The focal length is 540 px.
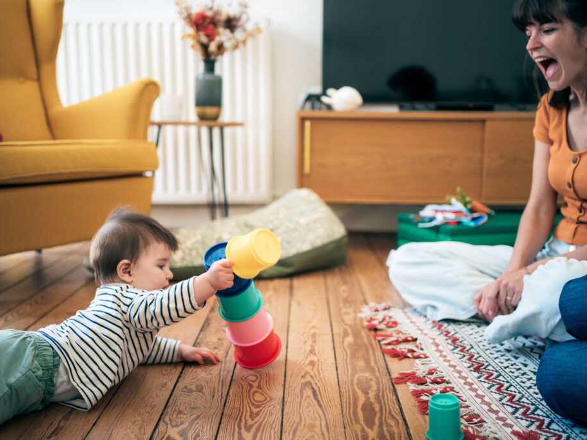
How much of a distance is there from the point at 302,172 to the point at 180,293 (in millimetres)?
1539

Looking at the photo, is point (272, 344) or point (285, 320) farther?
point (285, 320)

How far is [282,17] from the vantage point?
273cm

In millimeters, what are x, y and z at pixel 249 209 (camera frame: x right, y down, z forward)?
(-239, -55, 2898)

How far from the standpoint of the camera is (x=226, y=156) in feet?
9.05

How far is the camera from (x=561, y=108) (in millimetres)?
1252

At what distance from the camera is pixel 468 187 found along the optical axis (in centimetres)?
237

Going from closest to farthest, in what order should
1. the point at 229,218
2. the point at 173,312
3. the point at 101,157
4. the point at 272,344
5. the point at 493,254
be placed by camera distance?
the point at 173,312 < the point at 272,344 < the point at 493,254 < the point at 101,157 < the point at 229,218

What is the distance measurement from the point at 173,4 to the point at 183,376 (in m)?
2.20

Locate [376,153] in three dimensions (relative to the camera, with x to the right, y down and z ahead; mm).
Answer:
(366, -295, 2374)

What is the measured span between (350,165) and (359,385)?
4.80ft

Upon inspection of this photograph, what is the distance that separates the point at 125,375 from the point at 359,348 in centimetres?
51

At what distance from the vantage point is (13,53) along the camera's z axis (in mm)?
1998

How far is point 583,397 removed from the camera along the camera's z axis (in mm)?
801

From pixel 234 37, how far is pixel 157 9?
0.59 meters

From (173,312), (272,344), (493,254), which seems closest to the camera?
(173,312)

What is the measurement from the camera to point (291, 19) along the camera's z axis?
2.74m

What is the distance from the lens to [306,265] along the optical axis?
1936mm

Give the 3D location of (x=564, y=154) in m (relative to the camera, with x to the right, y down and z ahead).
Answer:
(0.60, -0.15, 1.20)

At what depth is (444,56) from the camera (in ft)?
8.35

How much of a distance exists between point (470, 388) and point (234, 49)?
6.19ft

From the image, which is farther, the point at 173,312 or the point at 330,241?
the point at 330,241

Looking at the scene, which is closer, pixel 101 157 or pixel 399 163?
pixel 101 157
